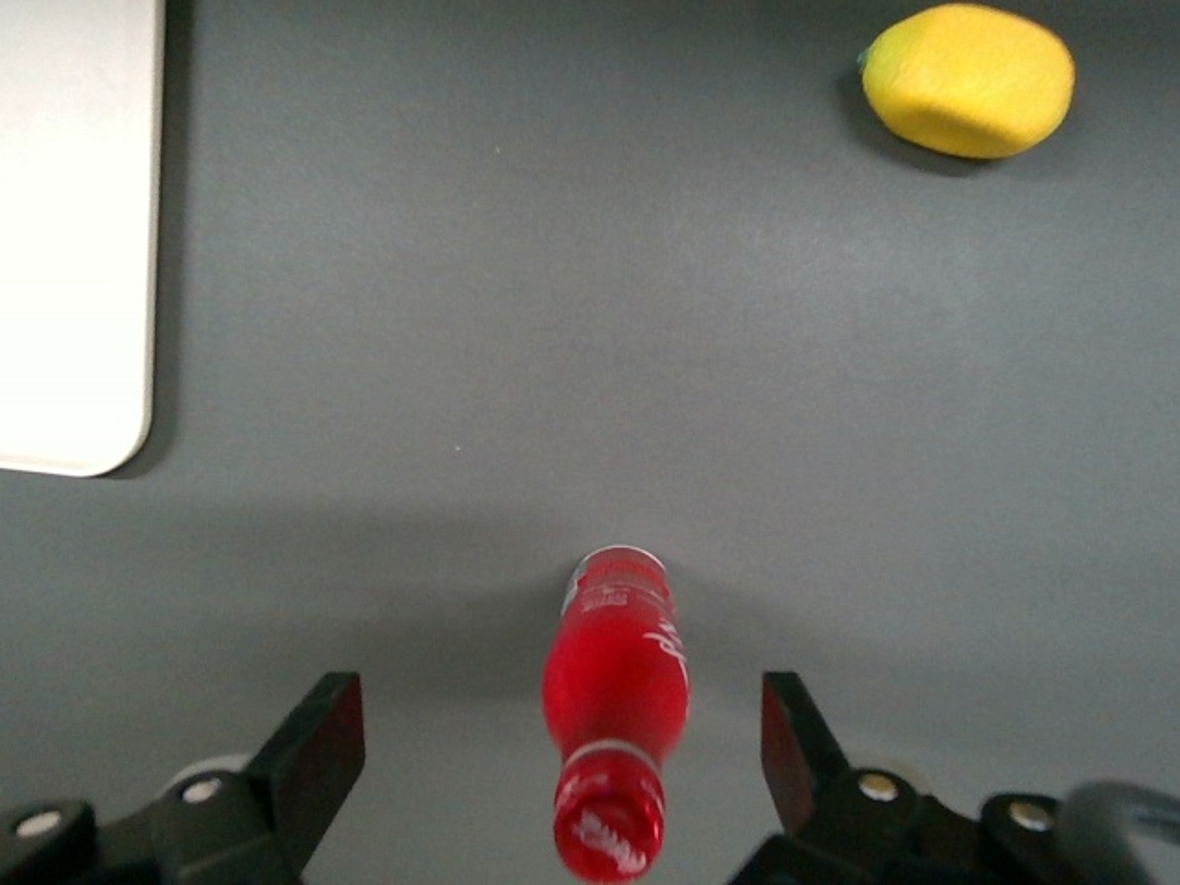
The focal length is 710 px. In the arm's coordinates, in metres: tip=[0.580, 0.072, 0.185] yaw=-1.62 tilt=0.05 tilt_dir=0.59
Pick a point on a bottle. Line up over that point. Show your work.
Bottle: at (618, 681)
Where the gripper would land: (593, 517)
Error right in the picture ≈ 0.013 m
Error up in the picture ≈ -0.025 m
Picture right, in the arm's axes = (cos(yaw), sin(yaw)) = (cos(-1.62), sin(-1.62)) = (-0.049, -0.999)
Picture up, in the arm's axes = (-sin(yaw), cos(yaw)) = (0.999, -0.049)
Move = error right * picture right + error up * picture up = 0.013 * (-0.049, -0.999) + (-0.025) * (0.999, -0.049) = (-0.026, -0.012) m
Target = tip + move = (0.580, 0.072) + (-0.026, -0.012) = (0.554, 0.060) m
Length of the move = sqrt((-0.026)^2 + (-0.012)^2) = 0.029 m
Lined up before moving (within 0.02 m)? 0.029 >= 0.02, so no
